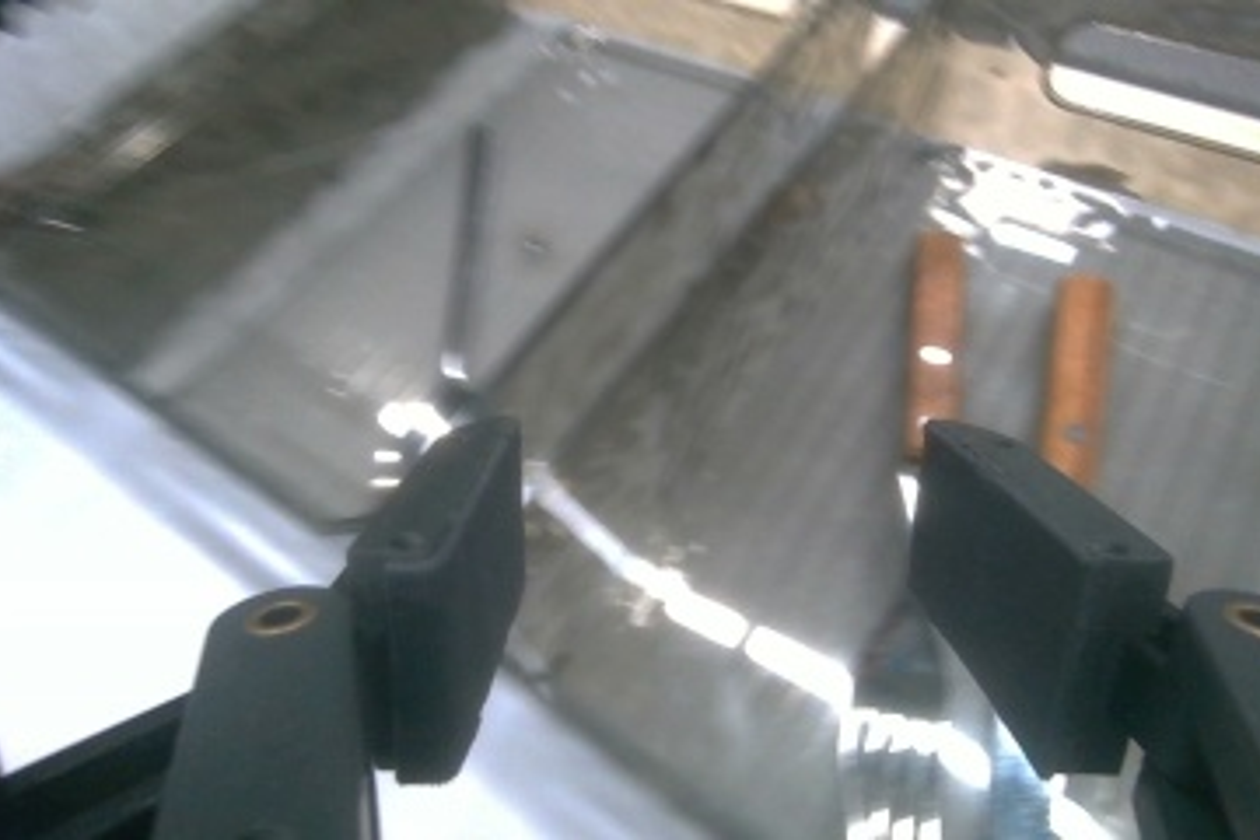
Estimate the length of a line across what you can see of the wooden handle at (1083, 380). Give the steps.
Actual size ≈ 1.7 cm
Edges: (1051, 377), (1107, 383)
Apparent size = sqrt((1107 - 1051)^2 + (383 - 377)^2) = 56 px
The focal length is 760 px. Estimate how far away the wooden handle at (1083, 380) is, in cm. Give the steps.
Distance from the camera = focal length * actual size / apparent size = 760 * 1.7 / 56 = 23.1 cm
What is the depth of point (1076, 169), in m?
0.279
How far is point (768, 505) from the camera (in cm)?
22.4
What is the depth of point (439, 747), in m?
0.071
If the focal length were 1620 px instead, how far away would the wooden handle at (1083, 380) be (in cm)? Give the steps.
Distance from the camera = focal length * actual size / apparent size = 1620 * 1.7 / 56 = 49.2 cm
